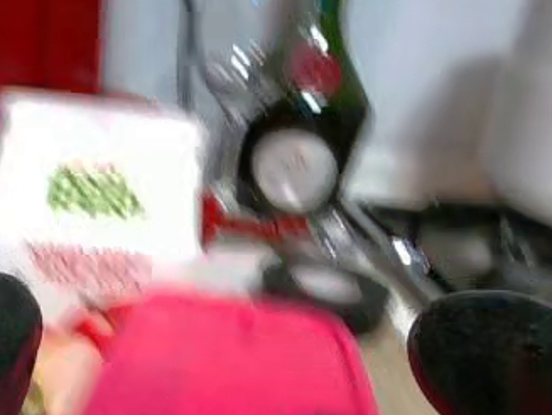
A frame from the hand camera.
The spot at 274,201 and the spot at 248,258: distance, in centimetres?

Best guess: 8.4 cm.

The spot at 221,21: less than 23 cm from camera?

no

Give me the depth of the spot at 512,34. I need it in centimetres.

58.3 cm, roughly.

